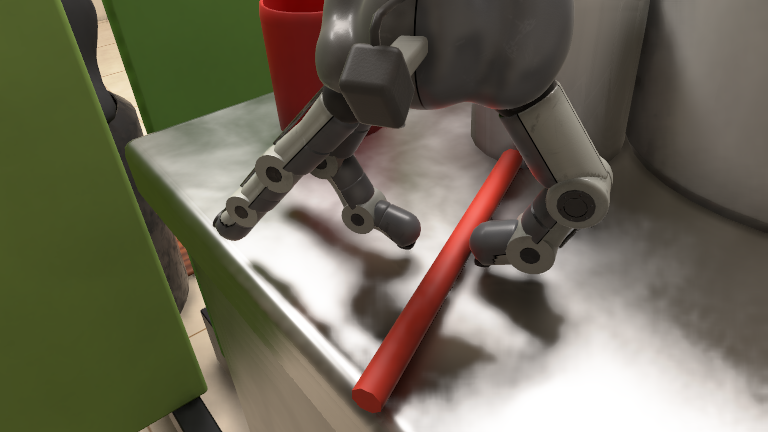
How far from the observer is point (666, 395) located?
0.26 metres

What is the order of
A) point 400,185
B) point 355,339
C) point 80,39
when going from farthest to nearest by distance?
1. point 80,39
2. point 400,185
3. point 355,339

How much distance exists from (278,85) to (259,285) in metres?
0.19

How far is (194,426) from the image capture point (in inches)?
43.80

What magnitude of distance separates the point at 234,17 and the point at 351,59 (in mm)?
817

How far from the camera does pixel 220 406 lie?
1362 mm

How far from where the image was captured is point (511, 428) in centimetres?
25.2

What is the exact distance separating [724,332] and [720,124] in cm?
12.4

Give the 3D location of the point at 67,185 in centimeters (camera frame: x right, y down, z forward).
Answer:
(-45.3, -4.4, 82.3)

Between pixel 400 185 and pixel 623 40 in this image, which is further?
pixel 400 185

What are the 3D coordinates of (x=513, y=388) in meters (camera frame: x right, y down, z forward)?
(0.060, 0.081, 0.268)

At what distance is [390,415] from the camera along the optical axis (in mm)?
262

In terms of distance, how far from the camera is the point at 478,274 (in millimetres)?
334

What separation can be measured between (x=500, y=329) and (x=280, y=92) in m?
0.27

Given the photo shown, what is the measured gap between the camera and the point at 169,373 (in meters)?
1.09

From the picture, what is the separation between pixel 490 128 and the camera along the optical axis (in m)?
0.43

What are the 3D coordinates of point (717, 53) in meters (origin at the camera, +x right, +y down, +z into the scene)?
(0.186, -0.091, 0.321)

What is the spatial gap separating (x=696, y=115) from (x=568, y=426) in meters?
0.21

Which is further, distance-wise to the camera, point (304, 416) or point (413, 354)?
point (304, 416)

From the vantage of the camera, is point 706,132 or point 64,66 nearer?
point 706,132

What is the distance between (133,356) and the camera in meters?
1.02

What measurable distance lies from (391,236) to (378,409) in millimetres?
110

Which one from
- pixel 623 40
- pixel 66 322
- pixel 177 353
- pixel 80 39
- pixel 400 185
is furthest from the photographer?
pixel 80 39
